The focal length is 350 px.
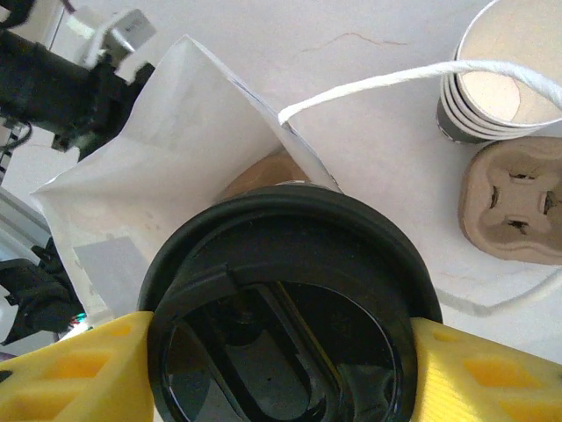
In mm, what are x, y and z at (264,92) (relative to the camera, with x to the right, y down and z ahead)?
(-18, -146, 425)

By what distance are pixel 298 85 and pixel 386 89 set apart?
0.103m

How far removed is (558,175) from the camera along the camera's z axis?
0.309m

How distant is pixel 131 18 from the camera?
290 millimetres

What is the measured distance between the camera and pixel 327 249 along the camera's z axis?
0.264 ft

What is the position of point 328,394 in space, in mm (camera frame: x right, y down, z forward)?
(12, 45, 85)

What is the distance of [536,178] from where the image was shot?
32.0 cm

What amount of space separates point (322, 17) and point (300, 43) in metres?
0.038

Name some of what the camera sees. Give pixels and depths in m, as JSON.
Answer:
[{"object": "white handle", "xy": [395, 79], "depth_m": 0.381}, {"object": "brown tray", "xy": [518, 198], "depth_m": 0.325}, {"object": "cups", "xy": [496, 88], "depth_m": 0.220}, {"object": "coffee", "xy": [281, 299], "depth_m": 0.080}]

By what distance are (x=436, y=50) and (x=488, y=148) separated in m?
0.140

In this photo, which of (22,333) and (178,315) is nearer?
(178,315)

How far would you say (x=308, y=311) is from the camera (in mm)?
82

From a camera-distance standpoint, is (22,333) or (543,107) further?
(22,333)

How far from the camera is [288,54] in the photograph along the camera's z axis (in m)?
0.415

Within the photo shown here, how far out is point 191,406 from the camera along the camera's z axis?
89 mm

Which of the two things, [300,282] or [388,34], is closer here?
[300,282]

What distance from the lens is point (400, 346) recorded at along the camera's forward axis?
0.079m

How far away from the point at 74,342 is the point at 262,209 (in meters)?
0.052
